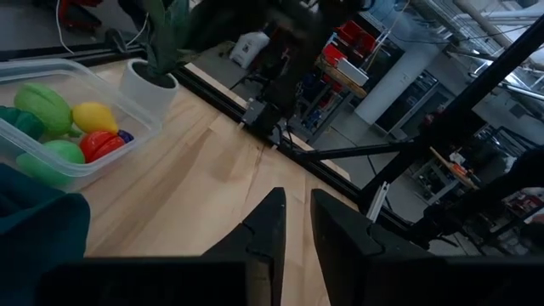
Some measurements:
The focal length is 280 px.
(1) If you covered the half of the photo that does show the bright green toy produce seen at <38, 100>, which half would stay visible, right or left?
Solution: Right
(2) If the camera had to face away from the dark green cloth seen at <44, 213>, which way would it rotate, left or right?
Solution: Right
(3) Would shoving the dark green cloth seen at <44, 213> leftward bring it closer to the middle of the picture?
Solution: No
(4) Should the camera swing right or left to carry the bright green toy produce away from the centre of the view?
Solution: Right
